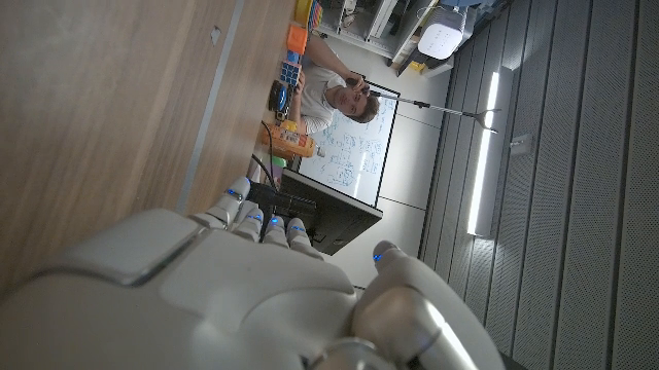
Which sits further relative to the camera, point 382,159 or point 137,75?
point 382,159

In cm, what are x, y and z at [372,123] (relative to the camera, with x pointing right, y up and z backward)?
(41.2, 54.0, -199.2)

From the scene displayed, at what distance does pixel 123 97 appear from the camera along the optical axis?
0.456ft

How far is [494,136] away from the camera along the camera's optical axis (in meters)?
1.63

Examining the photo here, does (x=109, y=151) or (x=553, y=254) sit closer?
(x=109, y=151)

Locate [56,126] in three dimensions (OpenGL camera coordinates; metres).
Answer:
(-0.126, 0.028, -0.107)

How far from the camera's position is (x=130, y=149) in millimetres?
156

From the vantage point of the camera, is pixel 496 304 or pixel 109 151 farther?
pixel 496 304

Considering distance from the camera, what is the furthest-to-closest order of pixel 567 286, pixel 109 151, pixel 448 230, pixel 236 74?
pixel 448 230 → pixel 567 286 → pixel 236 74 → pixel 109 151

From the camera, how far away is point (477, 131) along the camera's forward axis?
185.6cm

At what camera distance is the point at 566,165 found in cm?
121.9

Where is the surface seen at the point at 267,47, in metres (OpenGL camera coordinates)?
(-0.105, 0.240, -0.415)

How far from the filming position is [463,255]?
5.647ft

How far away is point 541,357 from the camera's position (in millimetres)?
1126

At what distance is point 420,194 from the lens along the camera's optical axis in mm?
2255

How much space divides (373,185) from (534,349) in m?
1.30

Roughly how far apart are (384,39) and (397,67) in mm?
301

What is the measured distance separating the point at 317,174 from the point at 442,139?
132.6 centimetres

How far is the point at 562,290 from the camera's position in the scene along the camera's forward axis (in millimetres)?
1110

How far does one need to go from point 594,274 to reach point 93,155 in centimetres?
163.8

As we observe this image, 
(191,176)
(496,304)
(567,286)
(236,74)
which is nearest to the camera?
(191,176)

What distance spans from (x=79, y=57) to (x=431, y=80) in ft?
9.06

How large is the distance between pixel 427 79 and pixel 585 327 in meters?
2.12
